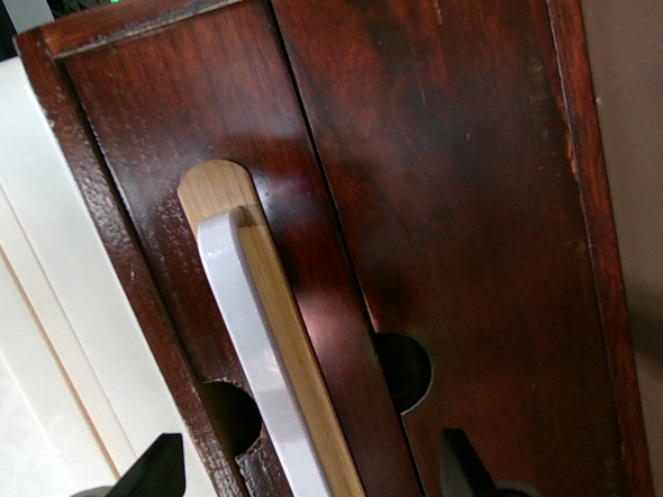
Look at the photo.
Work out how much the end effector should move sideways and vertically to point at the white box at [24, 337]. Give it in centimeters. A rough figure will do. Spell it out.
left: twelve centimetres, then up: two centimetres
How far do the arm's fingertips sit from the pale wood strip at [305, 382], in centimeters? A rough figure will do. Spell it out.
two centimetres
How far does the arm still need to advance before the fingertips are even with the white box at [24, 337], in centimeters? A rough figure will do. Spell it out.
three centimetres
